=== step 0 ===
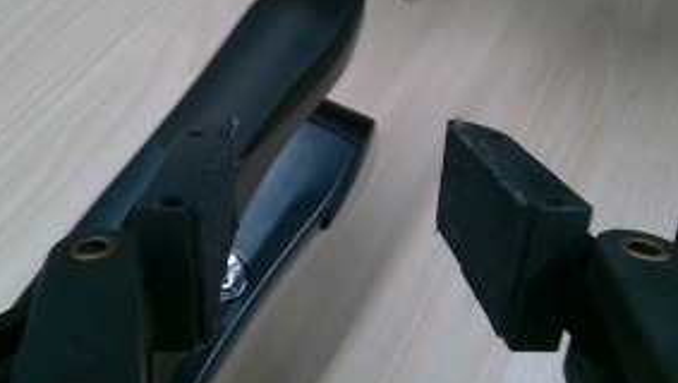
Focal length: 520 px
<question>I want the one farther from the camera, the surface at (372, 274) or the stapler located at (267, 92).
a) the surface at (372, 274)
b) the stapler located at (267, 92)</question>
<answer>a</answer>
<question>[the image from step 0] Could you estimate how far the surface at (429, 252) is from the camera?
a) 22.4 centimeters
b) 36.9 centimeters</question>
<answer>a</answer>
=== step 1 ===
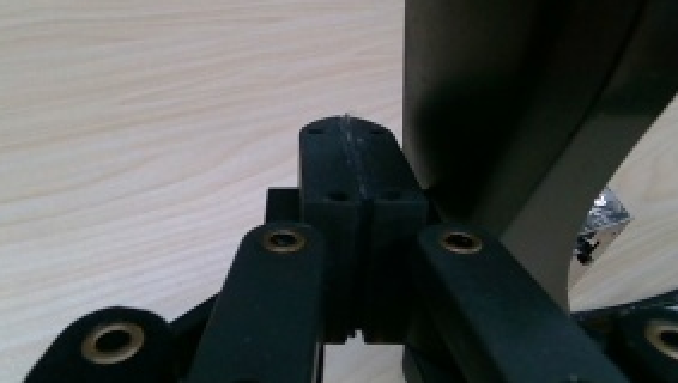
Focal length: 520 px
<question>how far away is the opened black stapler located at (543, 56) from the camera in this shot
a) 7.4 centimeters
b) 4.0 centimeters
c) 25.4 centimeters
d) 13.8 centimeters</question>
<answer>a</answer>
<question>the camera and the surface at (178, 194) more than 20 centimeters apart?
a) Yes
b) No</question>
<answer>a</answer>
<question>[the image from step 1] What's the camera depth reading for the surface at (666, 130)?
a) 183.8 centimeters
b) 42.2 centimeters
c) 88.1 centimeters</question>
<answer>b</answer>
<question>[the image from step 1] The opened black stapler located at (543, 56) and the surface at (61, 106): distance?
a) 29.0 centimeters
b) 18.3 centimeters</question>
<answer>a</answer>
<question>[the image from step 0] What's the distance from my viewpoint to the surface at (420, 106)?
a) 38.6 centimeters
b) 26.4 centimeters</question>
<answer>b</answer>
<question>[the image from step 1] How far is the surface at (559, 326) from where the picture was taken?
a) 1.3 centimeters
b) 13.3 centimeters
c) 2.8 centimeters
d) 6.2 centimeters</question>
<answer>d</answer>
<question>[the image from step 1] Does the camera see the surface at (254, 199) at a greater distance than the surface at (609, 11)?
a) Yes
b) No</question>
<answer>a</answer>
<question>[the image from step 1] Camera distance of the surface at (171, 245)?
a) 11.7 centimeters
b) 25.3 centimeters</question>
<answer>b</answer>
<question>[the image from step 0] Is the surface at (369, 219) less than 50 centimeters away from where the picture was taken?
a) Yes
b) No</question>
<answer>a</answer>
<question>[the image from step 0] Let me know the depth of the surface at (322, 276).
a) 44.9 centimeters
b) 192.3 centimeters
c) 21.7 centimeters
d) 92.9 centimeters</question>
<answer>c</answer>
